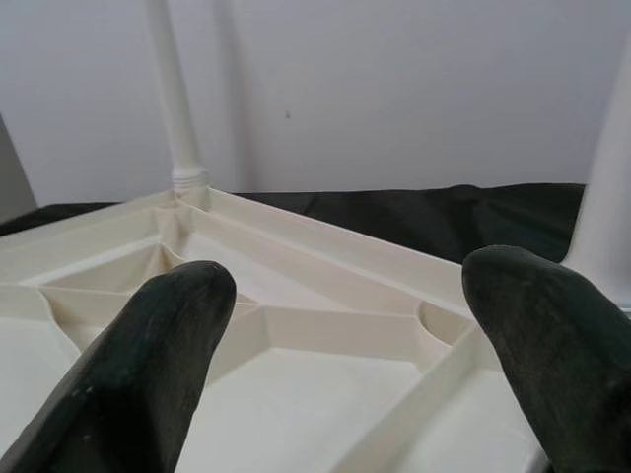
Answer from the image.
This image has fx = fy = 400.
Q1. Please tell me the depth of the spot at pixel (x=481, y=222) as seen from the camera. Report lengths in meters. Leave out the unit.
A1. 0.401

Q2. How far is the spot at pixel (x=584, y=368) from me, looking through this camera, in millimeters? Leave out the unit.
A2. 61

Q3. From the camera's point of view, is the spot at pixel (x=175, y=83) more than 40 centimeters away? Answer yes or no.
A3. yes

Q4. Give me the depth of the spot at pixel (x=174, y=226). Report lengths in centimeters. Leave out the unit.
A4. 44.2

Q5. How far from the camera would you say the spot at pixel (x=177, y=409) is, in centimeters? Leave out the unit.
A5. 7.0

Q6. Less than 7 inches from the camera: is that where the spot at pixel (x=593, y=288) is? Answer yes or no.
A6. yes

